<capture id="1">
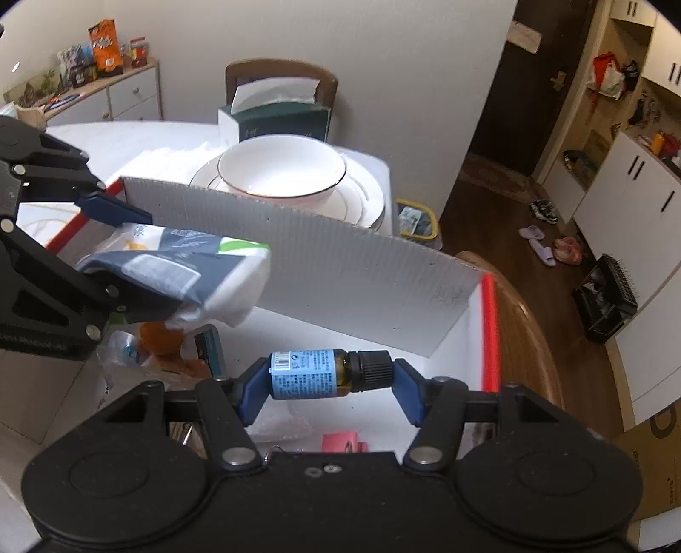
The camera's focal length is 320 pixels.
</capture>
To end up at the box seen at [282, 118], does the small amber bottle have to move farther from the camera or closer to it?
farther
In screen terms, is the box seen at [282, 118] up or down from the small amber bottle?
up
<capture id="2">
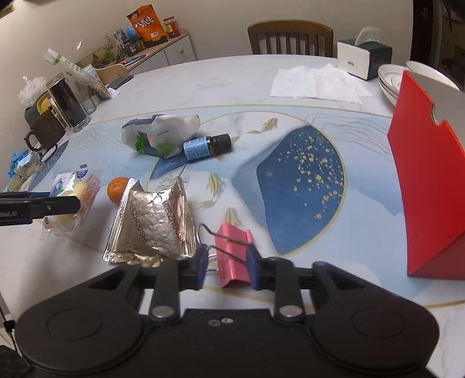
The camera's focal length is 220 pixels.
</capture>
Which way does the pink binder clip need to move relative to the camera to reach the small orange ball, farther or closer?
farther
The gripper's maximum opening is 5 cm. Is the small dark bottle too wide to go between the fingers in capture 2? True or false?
false
